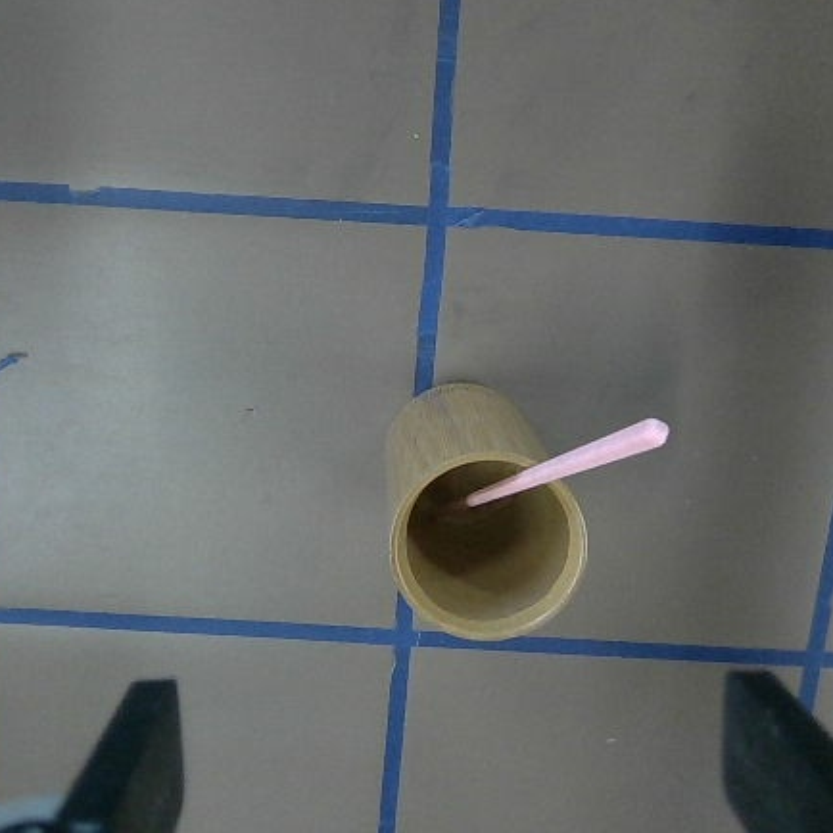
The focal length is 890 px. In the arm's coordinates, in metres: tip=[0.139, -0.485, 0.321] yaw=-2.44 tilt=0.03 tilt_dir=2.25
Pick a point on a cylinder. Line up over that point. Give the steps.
Cylinder: pixel (488, 572)
Where the gripper would land: (404, 391)
Offset right in the image ≈ 0.037 m
Offset up in the image ≈ -0.077 m
Image right, in the arm's axes = (cos(yaw), sin(yaw)) = (cos(-2.44), sin(-2.44)) = (-0.764, -0.645)
Image up, in the arm's axes = (-sin(yaw), cos(yaw)) = (0.645, -0.764)
Move = offset right × image right + offset up × image up = 0.037 × (-0.764, -0.645) + (-0.077) × (0.645, -0.764) = (-0.078, 0.035) m
Goal = tip + move = (0.139, -0.485) + (-0.078, 0.035) = (0.061, -0.450) m
Length of the move = √((-0.078)² + 0.035²) = 0.085 m
Lined up already (within 0.02 m)? 0.085 ≥ 0.02, so no
